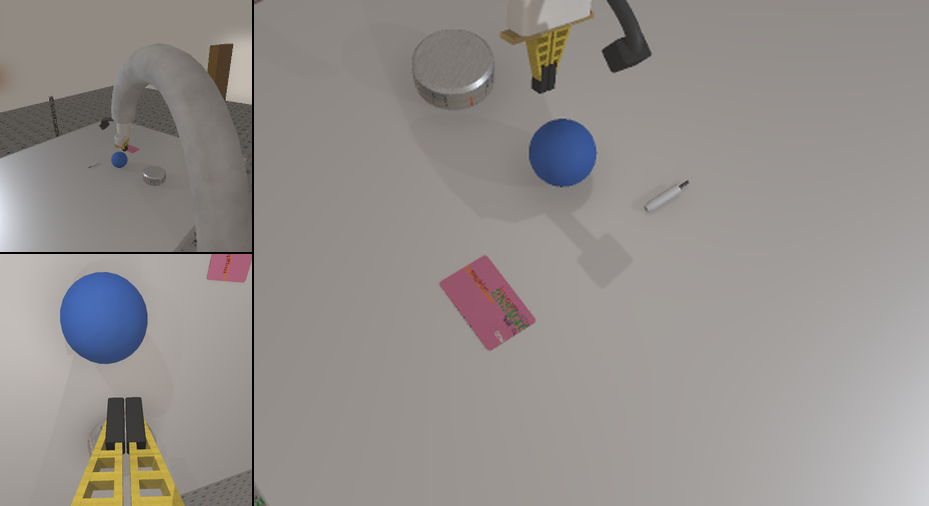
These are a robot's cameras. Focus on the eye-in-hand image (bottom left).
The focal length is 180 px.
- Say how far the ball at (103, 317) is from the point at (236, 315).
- Going straight from the ball at (103, 317) to the point at (236, 315) covers 19.2 centimeters.
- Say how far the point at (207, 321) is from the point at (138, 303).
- Going straight from the point at (207, 321) to the point at (138, 303) covers 13.0 centimeters.
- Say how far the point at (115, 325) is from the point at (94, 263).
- Going straight from the point at (115, 325) to the point at (94, 263) covers 7.7 centimeters.
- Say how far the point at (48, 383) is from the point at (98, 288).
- Going straight from the point at (48, 383) to the point at (98, 288) covers 11.4 centimeters.
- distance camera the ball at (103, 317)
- The range from the camera to the ball at (103, 317) is 11.1 centimeters.
